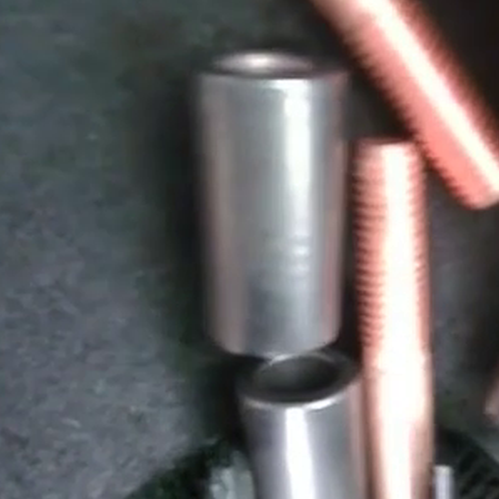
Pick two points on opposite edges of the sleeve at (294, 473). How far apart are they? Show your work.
Actual size ≈ 1.6 cm
Opposite edges: (256, 476), (364, 469)
Apparent size = √((364 - 256)² + (476 - 469)²) = 108 px
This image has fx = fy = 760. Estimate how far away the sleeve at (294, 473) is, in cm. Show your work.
Depth = focal length · actual size / apparent size = 760 · 1.6 / 108 = 11.3 cm
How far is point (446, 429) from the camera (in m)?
0.12
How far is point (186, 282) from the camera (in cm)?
11.0
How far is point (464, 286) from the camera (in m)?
0.11
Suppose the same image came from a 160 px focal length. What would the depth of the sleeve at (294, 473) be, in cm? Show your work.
Depth = focal length · actual size / apparent size = 160 · 1.6 / 108 = 2.4 cm
